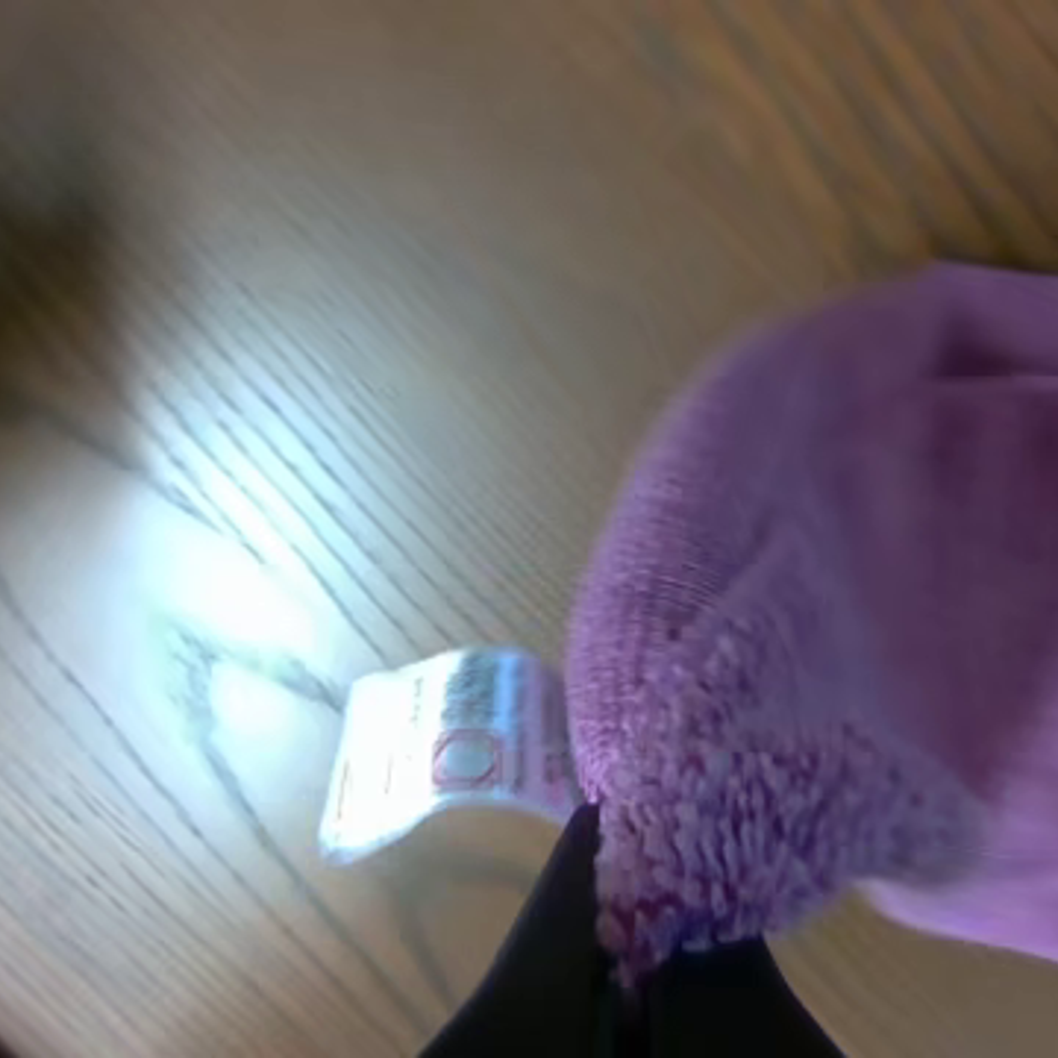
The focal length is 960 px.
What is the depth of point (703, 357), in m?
0.268
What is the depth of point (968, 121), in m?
0.251
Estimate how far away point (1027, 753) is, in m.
0.279
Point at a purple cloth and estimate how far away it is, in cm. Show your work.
Location: (965, 674)
Opposite edges: (837, 305), (1046, 957)
Size in the image = sqrt((1046 - 837)^2 + (957 - 305)^2) = 685 px
True size ≈ 20.8 cm
Depth = focal length * true size / size in the image = 960 * 20.8 / 685 = 29.2 cm
